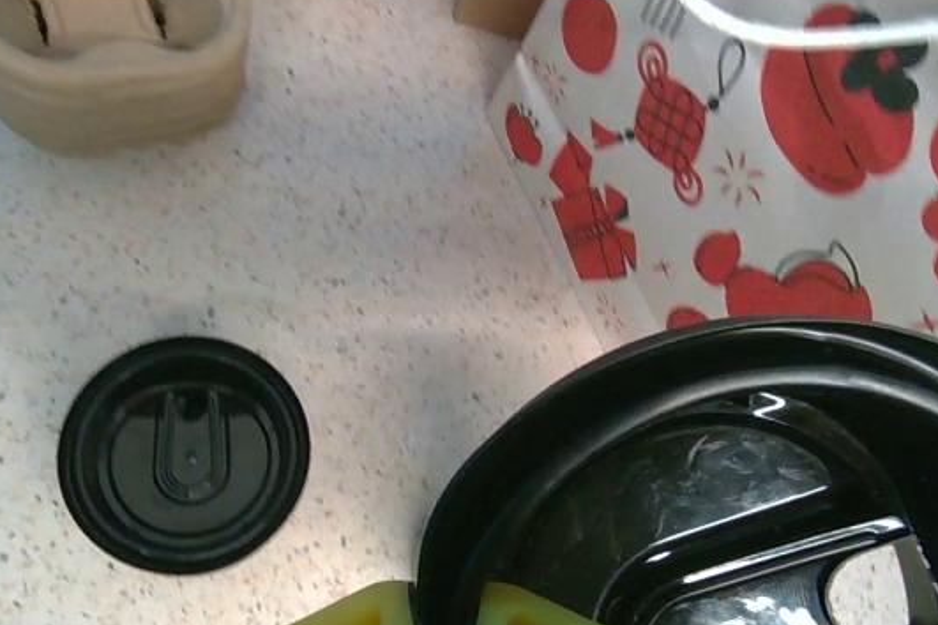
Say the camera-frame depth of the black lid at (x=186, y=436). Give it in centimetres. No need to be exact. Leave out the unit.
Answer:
27
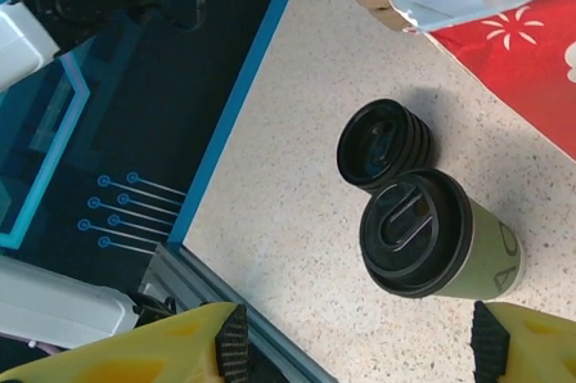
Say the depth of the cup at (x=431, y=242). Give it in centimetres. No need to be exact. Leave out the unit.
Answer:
31
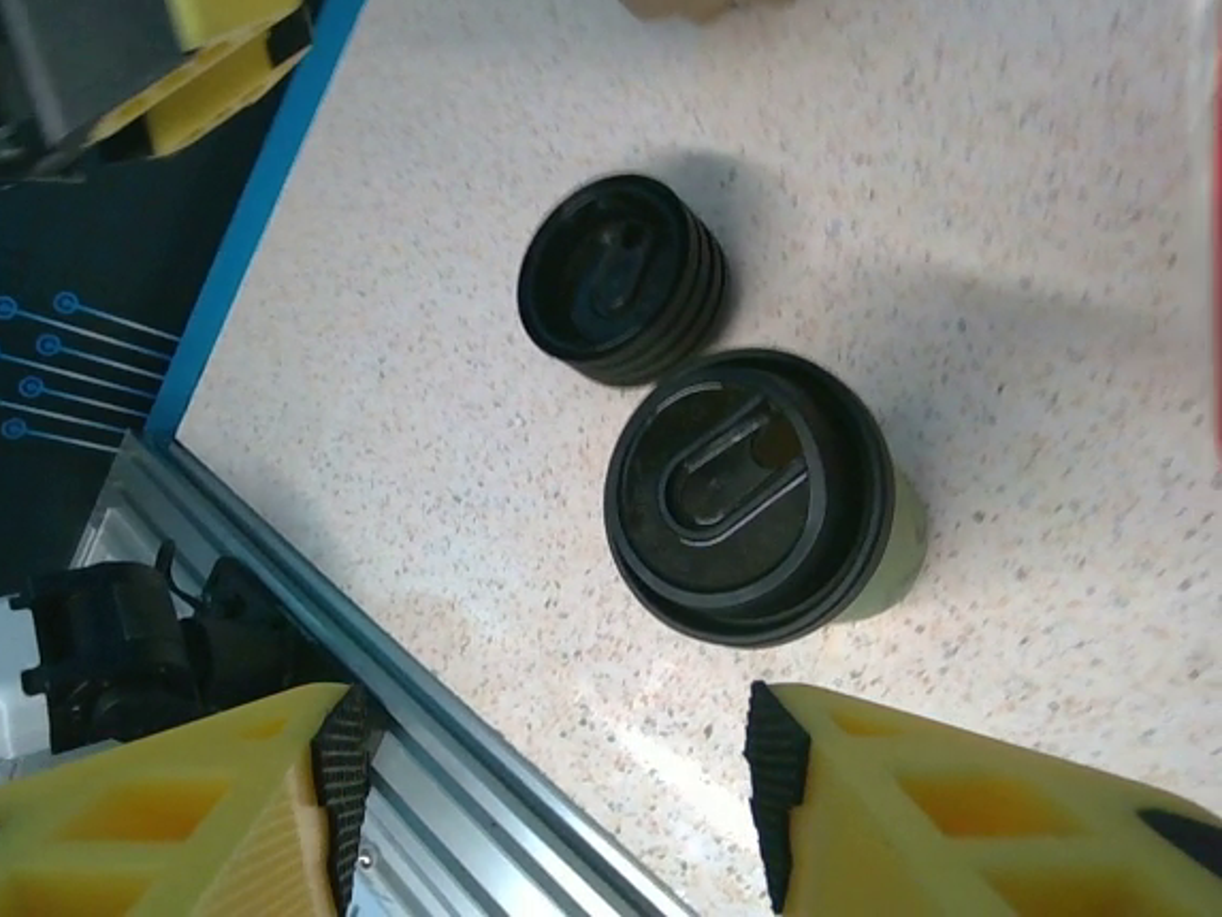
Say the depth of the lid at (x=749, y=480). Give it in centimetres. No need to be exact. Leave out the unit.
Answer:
23
